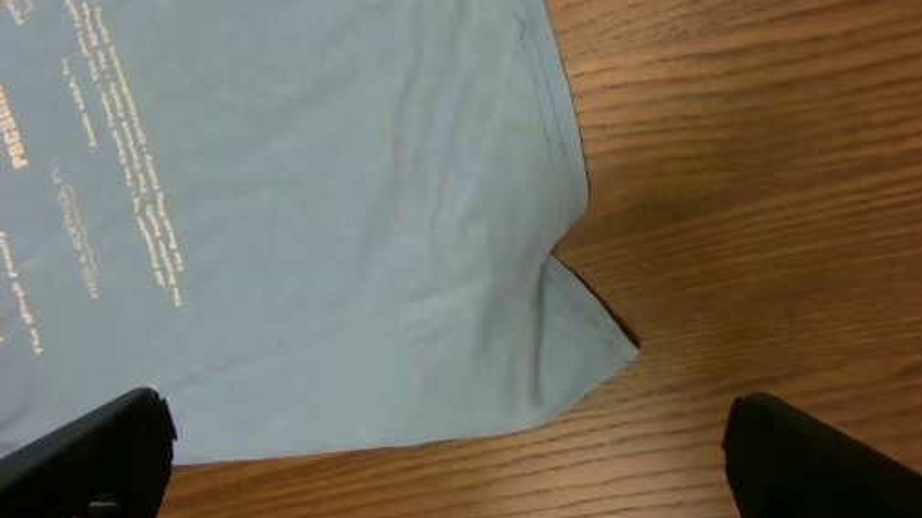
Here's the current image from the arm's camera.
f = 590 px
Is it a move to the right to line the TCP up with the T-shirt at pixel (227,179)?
no

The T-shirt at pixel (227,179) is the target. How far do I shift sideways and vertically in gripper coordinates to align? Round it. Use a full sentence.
To center the T-shirt at pixel (227,179) on the tool axis, the gripper moves 13 centimeters to the left and 6 centimeters down.

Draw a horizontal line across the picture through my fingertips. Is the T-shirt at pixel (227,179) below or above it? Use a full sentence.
The T-shirt at pixel (227,179) appears above the fingertips in the picture.

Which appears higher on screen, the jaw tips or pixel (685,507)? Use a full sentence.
In the image, the jaw tips appear higher than pixel (685,507).

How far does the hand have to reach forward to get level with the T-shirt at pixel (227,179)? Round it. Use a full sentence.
Projected onto the approach axis, the distance from the fingertips to the T-shirt at pixel (227,179) comes to 24 centimeters.

